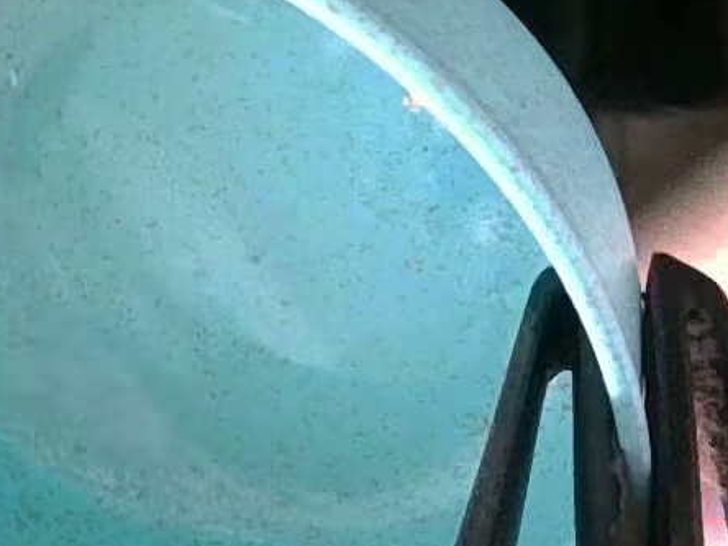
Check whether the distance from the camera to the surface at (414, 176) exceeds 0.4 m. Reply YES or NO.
NO
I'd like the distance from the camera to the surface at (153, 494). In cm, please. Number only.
20.4
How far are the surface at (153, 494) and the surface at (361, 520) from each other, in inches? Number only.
1.5
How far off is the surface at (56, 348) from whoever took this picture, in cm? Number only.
19.7
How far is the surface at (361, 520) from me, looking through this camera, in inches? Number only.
7.8
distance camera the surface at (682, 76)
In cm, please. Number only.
20.2
